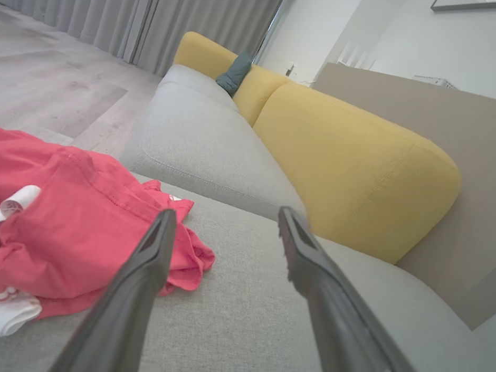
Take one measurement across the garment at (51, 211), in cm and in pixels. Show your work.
True size ≈ 12.3 cm
Edges: (28, 294), (71, 147)
Size in the image = sqrt((71 - 28)^2 + (294 - 147)^2) = 153 px
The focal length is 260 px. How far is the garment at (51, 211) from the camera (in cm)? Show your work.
Distance from the camera = focal length * true size / size in the image = 260 * 12.3 / 153 = 20.9 cm
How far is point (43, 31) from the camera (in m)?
2.603
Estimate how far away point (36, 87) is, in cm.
141.0
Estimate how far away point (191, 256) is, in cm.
27.9
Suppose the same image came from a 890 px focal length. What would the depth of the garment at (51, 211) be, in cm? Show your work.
Distance from the camera = focal length * true size / size in the image = 890 * 12.3 / 153 = 71.5 cm
